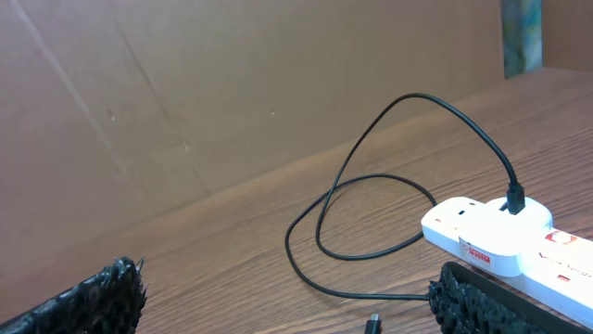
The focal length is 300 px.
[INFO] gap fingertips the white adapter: 22 centimetres
